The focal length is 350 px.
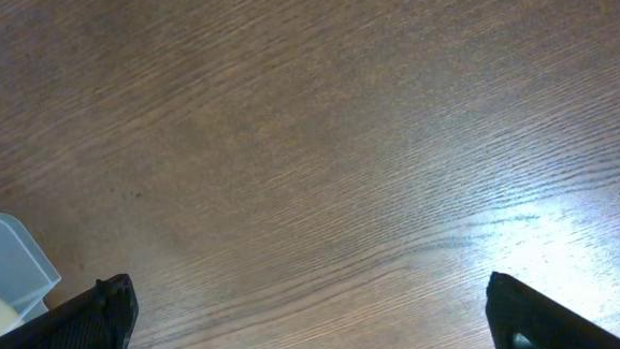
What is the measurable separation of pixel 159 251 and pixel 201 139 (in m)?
0.094

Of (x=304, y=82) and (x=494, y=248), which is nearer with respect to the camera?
(x=304, y=82)

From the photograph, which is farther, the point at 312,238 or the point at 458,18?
the point at 312,238

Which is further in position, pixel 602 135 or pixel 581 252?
pixel 581 252

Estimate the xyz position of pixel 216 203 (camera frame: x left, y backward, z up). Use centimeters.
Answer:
(6.7, -25.0, -2.1)

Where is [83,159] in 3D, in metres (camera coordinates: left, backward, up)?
(0.161, -0.243, 0.011)

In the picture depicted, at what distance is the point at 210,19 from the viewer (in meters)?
0.217

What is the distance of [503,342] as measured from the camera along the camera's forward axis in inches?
3.34

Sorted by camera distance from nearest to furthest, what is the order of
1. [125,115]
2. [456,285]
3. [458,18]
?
[458,18]
[125,115]
[456,285]

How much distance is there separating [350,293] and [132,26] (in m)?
0.241

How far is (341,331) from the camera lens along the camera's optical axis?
27.6cm

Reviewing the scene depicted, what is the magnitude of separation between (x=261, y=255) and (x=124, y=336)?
0.554 ft

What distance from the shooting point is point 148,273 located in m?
0.266

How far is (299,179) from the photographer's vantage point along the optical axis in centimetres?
24.3

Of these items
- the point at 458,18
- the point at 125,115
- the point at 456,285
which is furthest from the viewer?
the point at 456,285

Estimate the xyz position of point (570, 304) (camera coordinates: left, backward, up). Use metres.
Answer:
(-0.195, -0.265, -0.097)

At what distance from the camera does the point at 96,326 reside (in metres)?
0.081

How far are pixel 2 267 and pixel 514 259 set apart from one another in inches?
15.23

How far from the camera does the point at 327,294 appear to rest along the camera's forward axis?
0.878 ft

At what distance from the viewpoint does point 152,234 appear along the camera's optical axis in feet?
0.845

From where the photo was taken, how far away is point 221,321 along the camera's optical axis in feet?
0.907

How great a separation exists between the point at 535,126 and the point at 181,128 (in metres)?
0.237

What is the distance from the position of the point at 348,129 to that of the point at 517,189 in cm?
12.4
